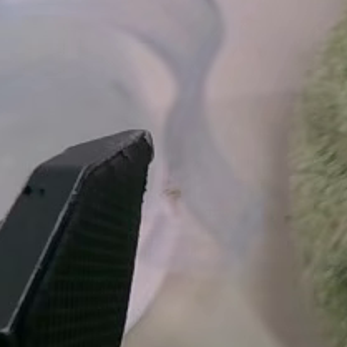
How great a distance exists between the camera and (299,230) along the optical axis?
114 mm

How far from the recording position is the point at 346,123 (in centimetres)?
11.7

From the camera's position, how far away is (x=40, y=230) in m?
0.070

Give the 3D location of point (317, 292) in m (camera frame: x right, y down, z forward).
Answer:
(0.024, 0.020, 0.108)

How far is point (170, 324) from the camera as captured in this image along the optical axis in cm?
14.0

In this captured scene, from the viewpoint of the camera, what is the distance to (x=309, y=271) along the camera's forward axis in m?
0.110

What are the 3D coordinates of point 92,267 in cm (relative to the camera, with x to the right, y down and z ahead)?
(-0.9, 1.0, 7.6)

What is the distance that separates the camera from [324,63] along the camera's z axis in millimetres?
128

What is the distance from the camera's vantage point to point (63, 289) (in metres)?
0.069

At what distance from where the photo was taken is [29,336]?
6.3 centimetres

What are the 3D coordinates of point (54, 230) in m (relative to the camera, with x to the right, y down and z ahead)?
(-0.012, 0.006, 0.069)

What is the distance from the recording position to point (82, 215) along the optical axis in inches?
2.89

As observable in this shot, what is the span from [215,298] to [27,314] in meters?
0.082
